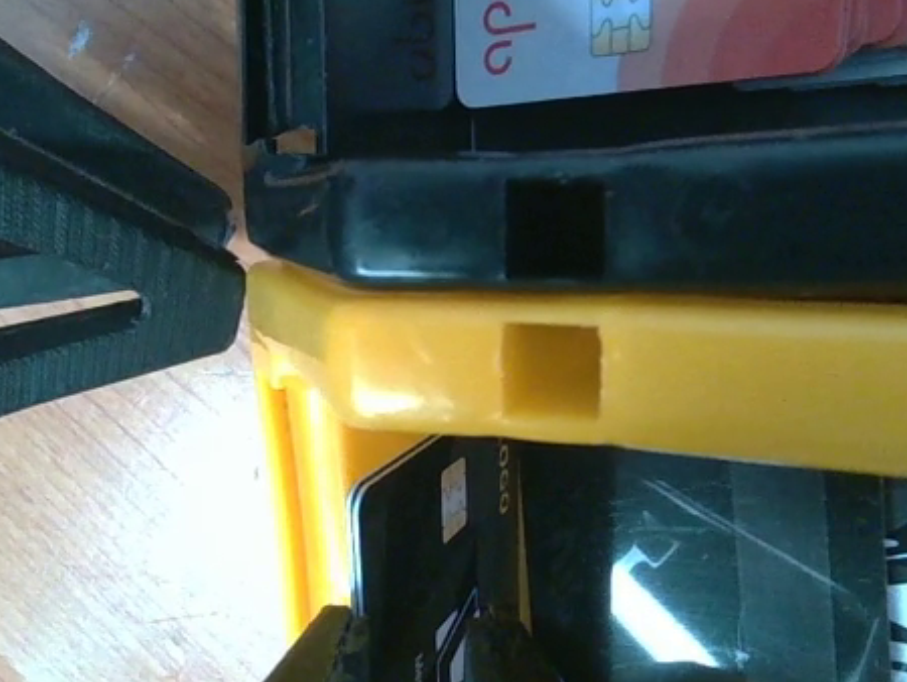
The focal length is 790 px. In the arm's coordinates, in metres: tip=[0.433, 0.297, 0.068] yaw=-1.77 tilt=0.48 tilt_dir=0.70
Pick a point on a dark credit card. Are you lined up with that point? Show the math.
Dark credit card: at (416, 533)
Where the gripper would land: (426, 636)
Offset right in the image ≈ 0.000 m
Offset up in the image ≈ 0.013 m
Image right, in the arm's axes = (cos(yaw), sin(yaw)) = (cos(-1.77), sin(-1.77)) = (-0.198, -0.980)
Image up, in the arm's axes = (-sin(yaw), cos(yaw)) = (0.980, -0.198)
Move = offset right * image right + offset up * image up = 0.000 * (-0.198, -0.980) + 0.013 * (0.980, -0.198) = (0.013, -0.003) m
Goal = tip + move = (0.433, 0.297) + (0.013, -0.003) = (0.446, 0.294) m
Length of the move = sqrt(0.013^2 + (-0.003)^2) = 0.013 m
Lined up (within 0.02 m)? 0.013 < 0.02, so yes
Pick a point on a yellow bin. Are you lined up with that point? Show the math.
Yellow bin: at (678, 372)
Where the gripper would land: (426, 636)
Offset right in the image ≈ 0.030 m
Offset up in the image ≈ 0.040 m
Image right, in the arm's axes = (cos(yaw), sin(yaw)) = (cos(-1.77), sin(-1.77)) = (-0.198, -0.980)
Image up, in the arm's axes = (-sin(yaw), cos(yaw)) = (0.980, -0.198)
Move = offset right * image right + offset up * image up = 0.030 * (-0.198, -0.980) + 0.040 * (0.980, -0.198) = (0.033, -0.037) m
Goal = tip + move = (0.433, 0.297) + (0.033, -0.037) = (0.466, 0.260) m
Length of the move = sqrt(0.033^2 + (-0.037)^2) = 0.050 m
Lined up (within 0.02 m)? 0.050 >= 0.02, so no
